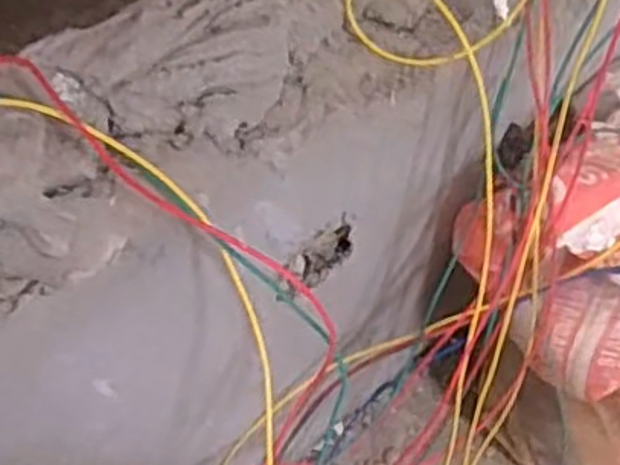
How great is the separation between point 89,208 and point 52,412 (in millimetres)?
167

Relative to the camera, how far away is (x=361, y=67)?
2.204ft

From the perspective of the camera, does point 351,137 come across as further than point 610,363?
No

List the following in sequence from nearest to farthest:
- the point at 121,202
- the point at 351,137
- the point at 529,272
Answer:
the point at 121,202 → the point at 351,137 → the point at 529,272

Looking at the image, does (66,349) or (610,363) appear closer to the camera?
(66,349)

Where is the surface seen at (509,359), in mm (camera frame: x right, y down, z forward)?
(191, 121, 854)

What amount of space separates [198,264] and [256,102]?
118 mm

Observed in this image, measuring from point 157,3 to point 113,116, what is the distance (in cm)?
9.0

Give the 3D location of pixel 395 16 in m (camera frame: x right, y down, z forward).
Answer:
(0.064, -0.160, 0.687)

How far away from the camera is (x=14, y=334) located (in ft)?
1.86

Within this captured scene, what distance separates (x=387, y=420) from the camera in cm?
100.4

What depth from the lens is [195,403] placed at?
760 millimetres

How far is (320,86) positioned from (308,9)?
2.05 inches

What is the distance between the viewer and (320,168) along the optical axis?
67.7 cm

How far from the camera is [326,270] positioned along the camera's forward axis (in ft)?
2.58

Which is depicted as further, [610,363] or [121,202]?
[610,363]

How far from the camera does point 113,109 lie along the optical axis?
586 mm

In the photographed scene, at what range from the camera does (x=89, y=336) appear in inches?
24.42

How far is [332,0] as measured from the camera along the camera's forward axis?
2.176 feet

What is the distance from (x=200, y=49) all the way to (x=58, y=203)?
13.5cm

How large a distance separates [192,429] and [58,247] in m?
0.29

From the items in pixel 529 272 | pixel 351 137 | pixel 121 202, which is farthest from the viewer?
pixel 529 272

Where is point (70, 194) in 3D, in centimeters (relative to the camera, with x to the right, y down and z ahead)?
(-14.1, -2.2, 56.6)
